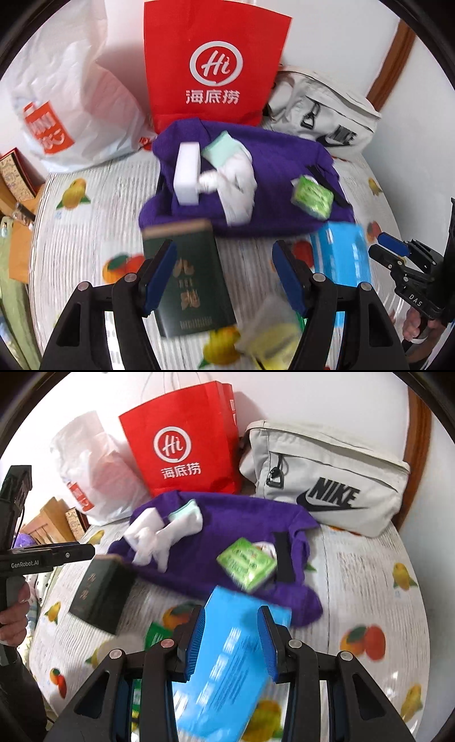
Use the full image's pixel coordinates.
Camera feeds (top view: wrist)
Report the point-to-point distance between the purple cloth located at <270, 171> and the mint sponge located at <220, 147>.
Answer:
approximately 102 millimeters
Report the point-to-point distance between the dark green box located at <193, 282> and the green tissue pack located at <312, 197>.
Answer:
approximately 231 millimeters
Report the point-to-point distance between the blurred yellowish packet located at <270, 338> and the red paper bag located at <210, 62>.
Answer:
approximately 397 millimeters
Report the point-to-point distance between the point at <125, 257> and the white sponge block located at <186, 173>.
Answer:
approximately 146 millimeters
